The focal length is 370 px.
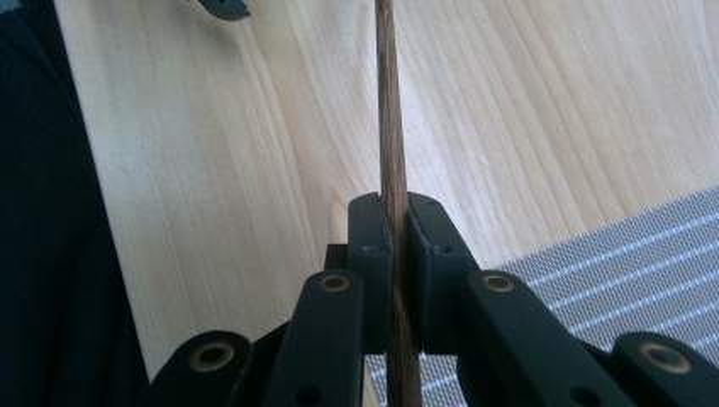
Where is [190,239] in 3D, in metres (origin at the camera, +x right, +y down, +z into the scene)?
(-0.076, 0.017, 0.166)

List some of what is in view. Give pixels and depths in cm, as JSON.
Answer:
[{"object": "stick", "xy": [387, 128], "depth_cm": 11.8}]

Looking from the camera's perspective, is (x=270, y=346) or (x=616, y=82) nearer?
(x=270, y=346)

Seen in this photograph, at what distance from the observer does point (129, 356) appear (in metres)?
0.17

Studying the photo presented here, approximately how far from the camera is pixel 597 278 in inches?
6.78

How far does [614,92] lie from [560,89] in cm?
2.9

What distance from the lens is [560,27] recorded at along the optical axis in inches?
7.61

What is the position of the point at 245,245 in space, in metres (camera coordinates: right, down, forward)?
(-0.051, 0.019, 0.166)

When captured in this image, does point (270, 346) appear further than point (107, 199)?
No

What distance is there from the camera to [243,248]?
0.17m

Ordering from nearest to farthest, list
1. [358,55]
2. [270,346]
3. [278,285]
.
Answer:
[270,346]
[278,285]
[358,55]

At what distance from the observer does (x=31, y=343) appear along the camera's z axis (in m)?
0.17

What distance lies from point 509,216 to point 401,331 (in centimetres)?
11.3

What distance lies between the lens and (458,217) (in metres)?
0.17

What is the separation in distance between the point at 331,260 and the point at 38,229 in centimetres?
16.8

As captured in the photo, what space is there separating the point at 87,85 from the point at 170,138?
4.9 cm

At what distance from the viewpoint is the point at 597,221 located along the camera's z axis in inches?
6.96

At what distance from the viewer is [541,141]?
182 millimetres
